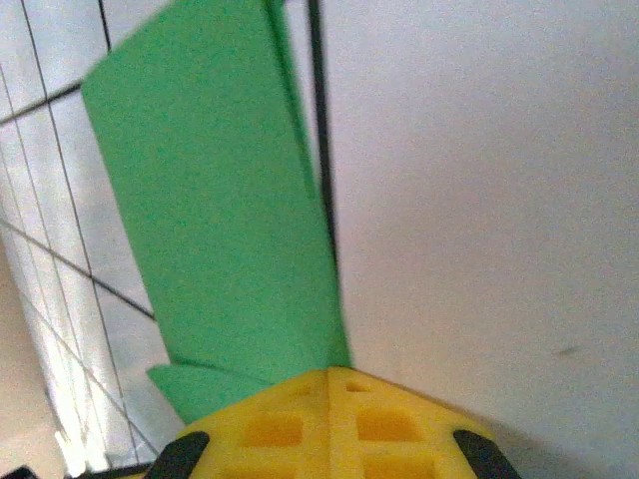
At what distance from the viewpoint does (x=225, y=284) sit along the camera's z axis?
0.390 ft

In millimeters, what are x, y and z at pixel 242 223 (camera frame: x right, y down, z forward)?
(-20, -5, 104)

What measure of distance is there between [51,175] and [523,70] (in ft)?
0.890

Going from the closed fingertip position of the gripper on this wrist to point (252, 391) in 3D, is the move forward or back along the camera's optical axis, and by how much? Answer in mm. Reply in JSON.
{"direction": "forward", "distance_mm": 32}

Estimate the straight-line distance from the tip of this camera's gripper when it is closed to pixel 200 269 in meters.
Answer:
0.060

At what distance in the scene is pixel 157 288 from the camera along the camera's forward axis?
15.9 cm

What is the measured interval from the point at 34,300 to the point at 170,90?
454 millimetres

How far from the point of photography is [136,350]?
206 mm

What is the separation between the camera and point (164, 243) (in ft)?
0.468

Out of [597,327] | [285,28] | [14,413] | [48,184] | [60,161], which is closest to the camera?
[597,327]

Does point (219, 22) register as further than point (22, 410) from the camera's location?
No

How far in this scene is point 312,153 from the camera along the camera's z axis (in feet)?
0.265

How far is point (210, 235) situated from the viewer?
11.7cm

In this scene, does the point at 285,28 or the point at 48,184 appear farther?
the point at 48,184

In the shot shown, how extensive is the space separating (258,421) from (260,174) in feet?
0.176

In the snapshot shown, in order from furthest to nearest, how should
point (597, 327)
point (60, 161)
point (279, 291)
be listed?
point (60, 161) > point (279, 291) > point (597, 327)

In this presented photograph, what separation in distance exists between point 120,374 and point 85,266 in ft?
0.231

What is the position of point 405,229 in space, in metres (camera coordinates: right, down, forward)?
(0.015, -0.003, 0.069)

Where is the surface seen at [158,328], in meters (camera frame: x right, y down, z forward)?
(-0.071, 0.038, 0.174)

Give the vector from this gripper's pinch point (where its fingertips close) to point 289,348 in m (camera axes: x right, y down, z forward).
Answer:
(-0.010, -0.007, 0.010)

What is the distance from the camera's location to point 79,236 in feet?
0.754

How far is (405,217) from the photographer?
69 mm

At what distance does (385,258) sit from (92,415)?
394 mm

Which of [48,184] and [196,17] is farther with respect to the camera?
[48,184]

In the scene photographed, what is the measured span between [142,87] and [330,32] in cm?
8.0

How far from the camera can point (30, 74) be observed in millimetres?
218

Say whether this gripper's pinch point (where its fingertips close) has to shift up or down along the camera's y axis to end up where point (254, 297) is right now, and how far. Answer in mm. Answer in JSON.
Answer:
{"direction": "up", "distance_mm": 19}
